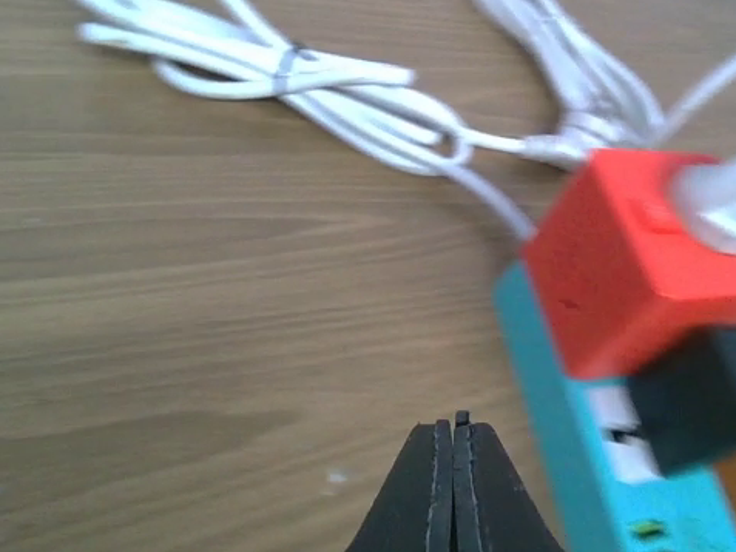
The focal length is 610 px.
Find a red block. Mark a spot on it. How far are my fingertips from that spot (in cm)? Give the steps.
Where the fingertips would meet: pixel (456, 463), depth ≈ 9.5 cm
Red block: pixel (624, 279), depth ≈ 18.7 cm
Ahead = object depth − fingertip depth = 18.7 − 9.5 = 9.2 cm
Right of the fingertips ≈ 5.3 cm
Down from the fingertips ≈ -2.4 cm
Straight-line distance = √(ahead² + right² + down²) = √(9.2² + 5.3² + (-2.4)²) = 10.9 cm
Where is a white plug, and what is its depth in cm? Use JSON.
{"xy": [733, 202], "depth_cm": 18.5}
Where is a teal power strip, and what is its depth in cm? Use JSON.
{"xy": [658, 541], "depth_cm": 19.2}
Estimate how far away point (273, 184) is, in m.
0.257
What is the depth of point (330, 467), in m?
0.199
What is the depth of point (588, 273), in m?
0.203
